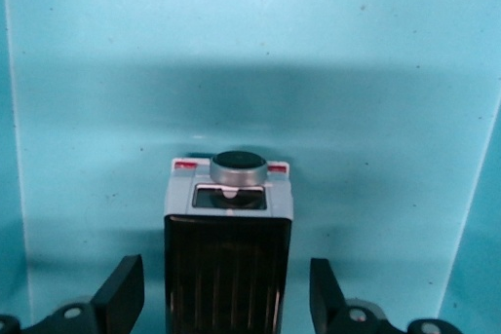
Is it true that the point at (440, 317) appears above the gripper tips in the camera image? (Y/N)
N
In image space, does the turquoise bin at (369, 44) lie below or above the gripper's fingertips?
above
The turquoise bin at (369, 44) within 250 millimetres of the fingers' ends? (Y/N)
Y
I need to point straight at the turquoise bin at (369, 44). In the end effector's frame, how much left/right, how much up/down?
right by 61 millimetres / up by 100 millimetres
